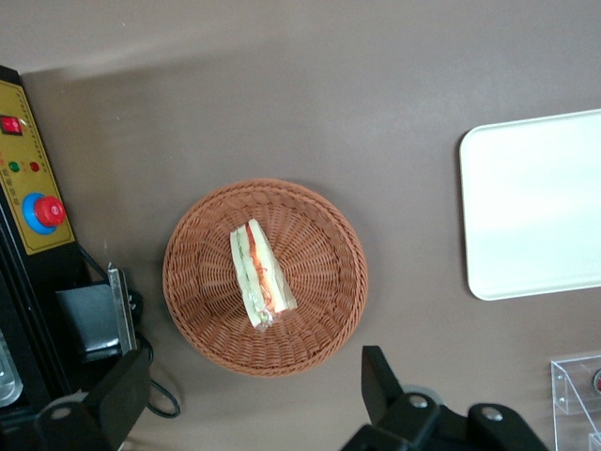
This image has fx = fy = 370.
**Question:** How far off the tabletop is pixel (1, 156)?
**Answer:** approximately 0.103 metres

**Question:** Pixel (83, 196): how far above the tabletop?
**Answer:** approximately 0.000 metres

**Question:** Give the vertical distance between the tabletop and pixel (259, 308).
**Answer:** approximately 0.123 metres

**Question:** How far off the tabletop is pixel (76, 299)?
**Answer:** approximately 0.072 metres

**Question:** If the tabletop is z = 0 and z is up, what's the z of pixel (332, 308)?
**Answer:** approximately 0.017 metres

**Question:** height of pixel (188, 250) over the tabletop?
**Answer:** approximately 0.033 metres

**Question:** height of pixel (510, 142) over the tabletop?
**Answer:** approximately 0.000 metres

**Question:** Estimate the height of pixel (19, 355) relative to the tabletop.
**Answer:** approximately 0.142 metres

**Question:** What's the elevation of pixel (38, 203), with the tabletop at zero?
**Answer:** approximately 0.079 metres

